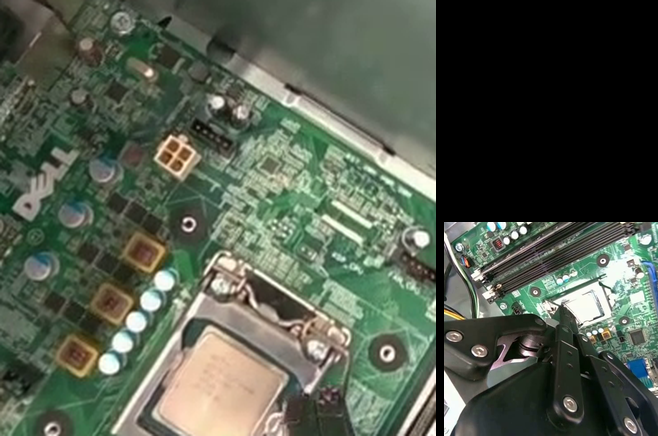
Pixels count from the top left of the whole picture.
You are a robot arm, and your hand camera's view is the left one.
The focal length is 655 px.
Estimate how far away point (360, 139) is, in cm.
22.4
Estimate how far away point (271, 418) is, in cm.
20.2
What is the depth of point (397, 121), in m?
0.196
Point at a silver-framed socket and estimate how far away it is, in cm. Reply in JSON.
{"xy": [245, 296], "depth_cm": 20.9}
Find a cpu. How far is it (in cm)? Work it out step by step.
Position in the image: (220, 389)
Endpoints: (176, 368), (262, 422)
Apparent size = √((262 - 176)² + (422 - 368)²) = 102 px
Physical size ≈ 3.1 cm
Distance from the camera = focal length × physical size / apparent size = 655 × 3.1 / 102 = 19.9 cm
